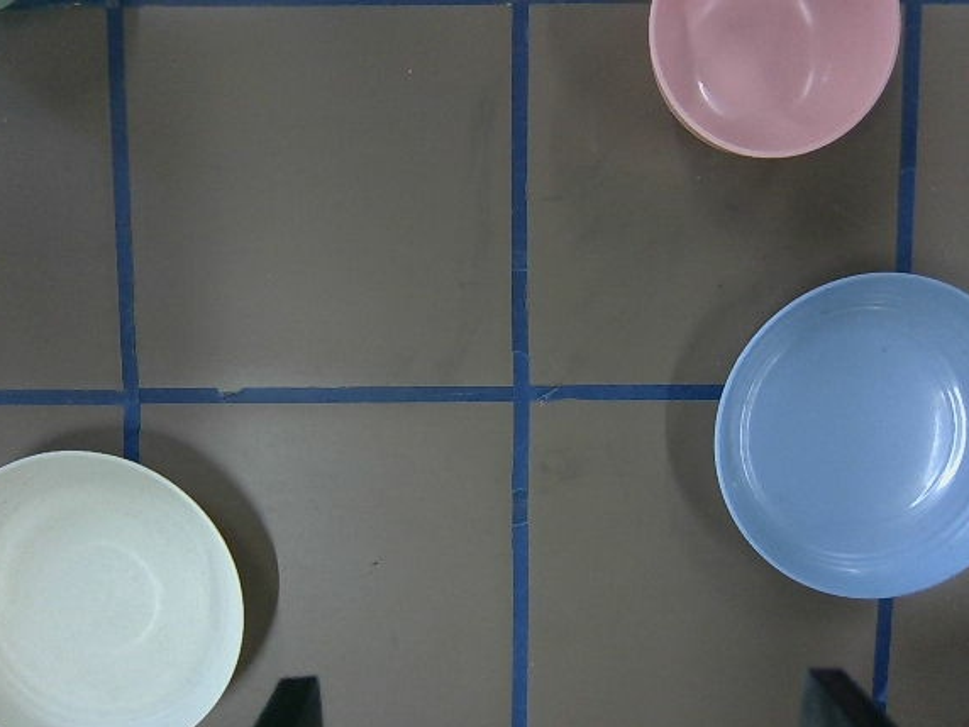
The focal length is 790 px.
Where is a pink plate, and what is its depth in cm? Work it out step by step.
Position in the image: (763, 77)
Edge pixels: (658, 78), (888, 78)
Apparent size = 888 - 658 = 230 px
Physical size ≈ 12.5 cm
Distance from the camera = focal length * physical size / apparent size = 790 * 12.5 / 230 = 42.9 cm
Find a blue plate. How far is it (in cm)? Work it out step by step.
Position in the image: (876, 444)
Edge pixels: (875, 273), (875, 597)
Apparent size = 597 - 273 = 324 px
Physical size ≈ 20.0 cm
Distance from the camera = focal length * physical size / apparent size = 790 * 20.0 / 324 = 48.8 cm
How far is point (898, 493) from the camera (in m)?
0.502
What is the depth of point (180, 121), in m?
0.481
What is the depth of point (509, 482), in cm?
50.5
